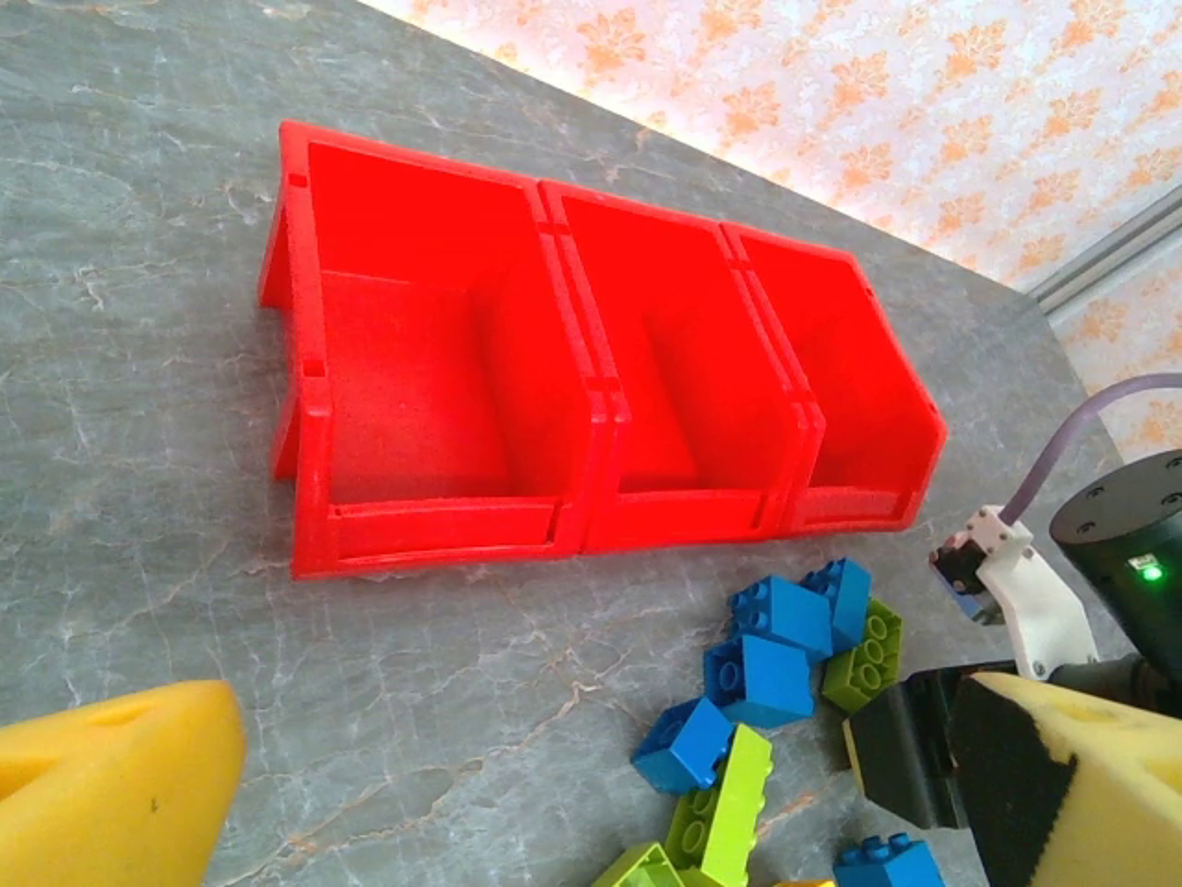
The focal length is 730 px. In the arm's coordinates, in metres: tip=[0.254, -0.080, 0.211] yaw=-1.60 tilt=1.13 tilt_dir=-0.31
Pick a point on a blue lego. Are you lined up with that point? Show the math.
Blue lego: at (678, 756)
Where the gripper would land if it went straight down: (291, 850)
Offset right in the image ~ 0.138 m
Offset up in the image ~ 0.037 m
Image right, in the arm's axes = (cos(yaw), sin(yaw)) = (cos(-1.60), sin(-1.60)) = (-0.029, -1.000)
Image up, in the arm's axes = (-sin(yaw), cos(yaw)) = (1.000, -0.029)
Move = offset right * image right + offset up * image up = 0.138 * (-0.029, -1.000) + 0.037 * (1.000, -0.029) = (0.033, -0.139) m
Target = tip + move = (0.254, -0.080) + (0.033, -0.139) = (0.287, -0.219) m
Distance to move = sqrt(0.033**2 + (-0.139)**2) = 0.143 m
Lined up (within 0.02 m)? 0.143 >= 0.02, so no
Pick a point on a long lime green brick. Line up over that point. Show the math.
Long lime green brick: at (711, 836)
Where the gripper would land if it went straight down: (291, 850)
Offset right in the image ~ 0.152 m
Offset up in the image ~ 0.008 m
Image right, in the arm's axes = (cos(yaw), sin(yaw)) = (cos(-1.60), sin(-1.60)) = (-0.029, -1.000)
Image up, in the arm's axes = (-sin(yaw), cos(yaw)) = (1.000, -0.029)
Move = offset right * image right + offset up * image up = 0.152 * (-0.029, -1.000) + 0.008 * (1.000, -0.029) = (0.004, -0.152) m
Target = tip + move = (0.254, -0.080) + (0.004, -0.152) = (0.258, -0.232) m
Distance to move = sqrt(0.004**2 + (-0.152)**2) = 0.152 m
Lined up already (within 0.02 m)? 0.152 >= 0.02, so no
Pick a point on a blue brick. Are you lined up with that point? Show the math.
Blue brick: at (758, 675)
Where the gripper would land if it went straight down: (291, 850)
Offset right in the image ~ 0.185 m
Offset up in the image ~ 0.075 m
Image right, in the arm's axes = (cos(yaw), sin(yaw)) = (cos(-1.60), sin(-1.60)) = (-0.029, -1.000)
Image up, in the arm's axes = (-sin(yaw), cos(yaw)) = (1.000, -0.029)
Move = offset right * image right + offset up * image up = 0.185 * (-0.029, -1.000) + 0.075 * (1.000, -0.029) = (0.070, -0.187) m
Target = tip + move = (0.254, -0.080) + (0.070, -0.187) = (0.324, -0.267) m
Distance to move = sqrt(0.070**2 + (-0.187)**2) = 0.200 m
Lined up (within 0.02 m)? 0.200 >= 0.02, so no
